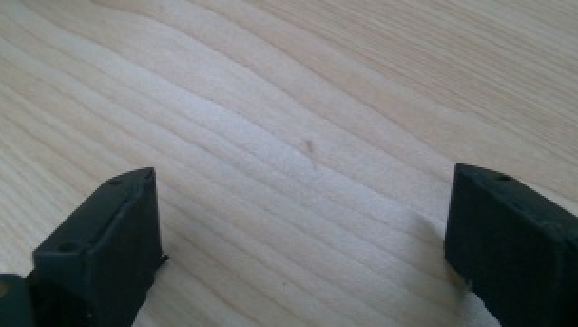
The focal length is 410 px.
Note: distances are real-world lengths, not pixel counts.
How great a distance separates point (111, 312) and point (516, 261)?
0.225 feet

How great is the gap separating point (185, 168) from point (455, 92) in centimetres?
8.6

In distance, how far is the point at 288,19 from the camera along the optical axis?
5.67 inches

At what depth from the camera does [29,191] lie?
0.108 metres

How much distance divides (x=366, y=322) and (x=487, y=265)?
3.2 centimetres

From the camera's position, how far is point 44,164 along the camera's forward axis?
0.112 m

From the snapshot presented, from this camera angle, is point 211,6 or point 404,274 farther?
point 211,6

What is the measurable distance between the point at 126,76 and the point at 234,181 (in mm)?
51

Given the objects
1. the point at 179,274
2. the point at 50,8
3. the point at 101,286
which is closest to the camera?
the point at 101,286

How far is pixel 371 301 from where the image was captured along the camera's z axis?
0.100m

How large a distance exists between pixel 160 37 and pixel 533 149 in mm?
121

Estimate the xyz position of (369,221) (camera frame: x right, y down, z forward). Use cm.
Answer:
(2.1, 1.5, 10.9)

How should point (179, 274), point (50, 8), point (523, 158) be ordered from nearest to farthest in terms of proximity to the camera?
point (179, 274), point (523, 158), point (50, 8)

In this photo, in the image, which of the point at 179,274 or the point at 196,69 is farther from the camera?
the point at 196,69

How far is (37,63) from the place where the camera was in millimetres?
129

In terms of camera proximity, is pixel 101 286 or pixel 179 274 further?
pixel 179 274

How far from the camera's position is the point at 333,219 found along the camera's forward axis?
10.9 cm

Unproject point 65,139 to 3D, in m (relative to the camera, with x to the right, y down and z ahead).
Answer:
(-0.065, -0.007, 0.117)

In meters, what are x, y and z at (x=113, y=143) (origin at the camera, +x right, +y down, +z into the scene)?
(-0.051, -0.006, 0.117)

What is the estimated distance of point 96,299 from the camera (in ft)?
0.199

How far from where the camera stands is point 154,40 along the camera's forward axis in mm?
137

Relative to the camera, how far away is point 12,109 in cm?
12.1
